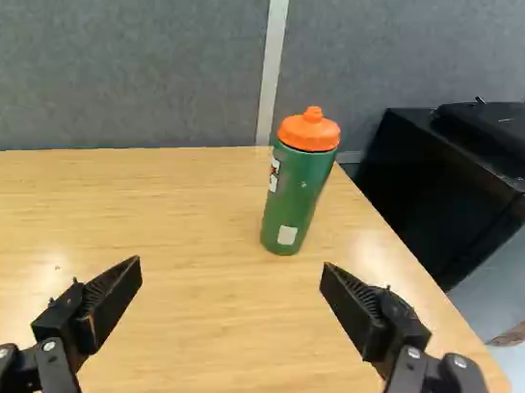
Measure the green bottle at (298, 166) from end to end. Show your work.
True span ≈ 20.8 cm
Edges: (273, 252), (317, 107)
Apparent span = √((317 - 273)² + (252 - 107)²) = 152 px
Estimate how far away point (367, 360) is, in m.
0.119
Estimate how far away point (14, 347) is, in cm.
10.3
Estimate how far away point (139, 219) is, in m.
0.416
